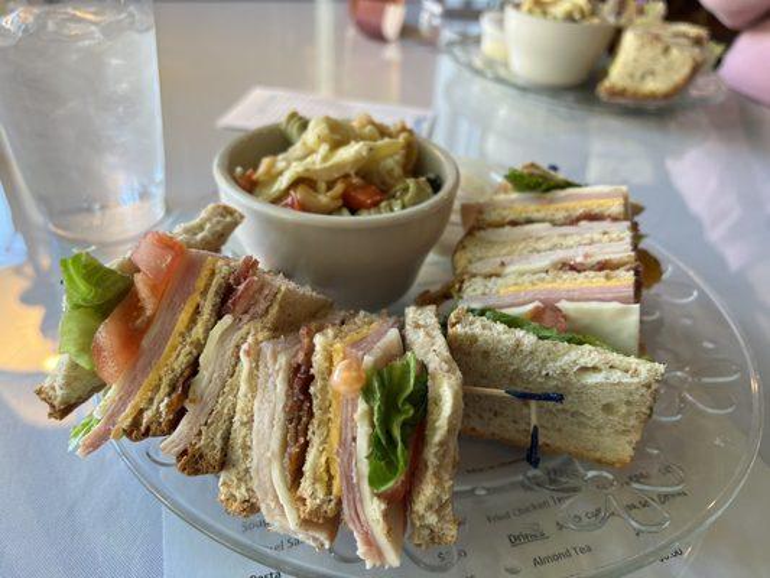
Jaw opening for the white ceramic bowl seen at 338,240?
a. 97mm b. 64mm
a
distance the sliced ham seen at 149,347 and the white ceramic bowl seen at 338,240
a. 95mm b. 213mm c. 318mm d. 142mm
a
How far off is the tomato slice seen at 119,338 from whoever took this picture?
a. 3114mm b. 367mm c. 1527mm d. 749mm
b
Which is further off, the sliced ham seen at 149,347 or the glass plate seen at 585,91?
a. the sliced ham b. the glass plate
b
